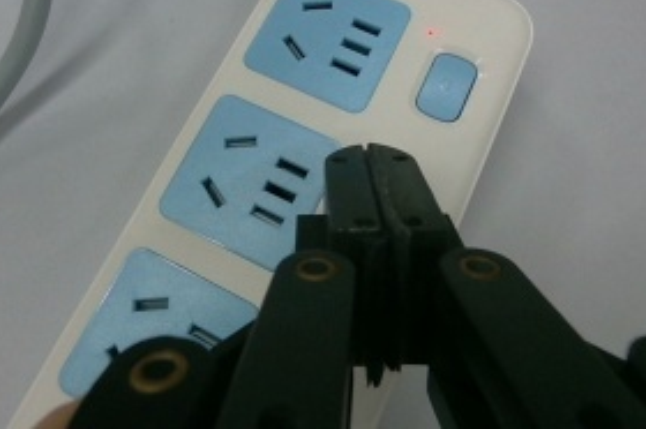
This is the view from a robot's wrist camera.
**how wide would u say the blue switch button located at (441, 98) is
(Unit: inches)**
0.4 in

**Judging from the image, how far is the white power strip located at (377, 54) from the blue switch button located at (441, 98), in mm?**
20 mm

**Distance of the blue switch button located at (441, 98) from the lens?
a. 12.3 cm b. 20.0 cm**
a

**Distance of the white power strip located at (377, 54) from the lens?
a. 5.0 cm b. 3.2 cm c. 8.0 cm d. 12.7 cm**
d

